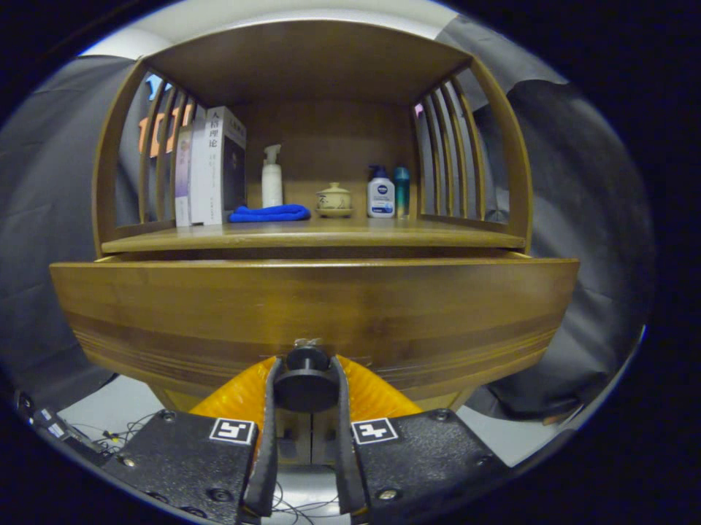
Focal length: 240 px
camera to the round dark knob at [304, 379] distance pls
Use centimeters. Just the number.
10.6
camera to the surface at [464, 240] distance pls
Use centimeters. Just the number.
23.3
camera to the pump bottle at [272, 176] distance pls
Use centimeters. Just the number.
45.9
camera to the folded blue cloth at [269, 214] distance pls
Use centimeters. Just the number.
38.8
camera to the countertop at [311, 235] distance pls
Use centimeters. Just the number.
20.9
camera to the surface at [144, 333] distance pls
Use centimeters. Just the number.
13.2
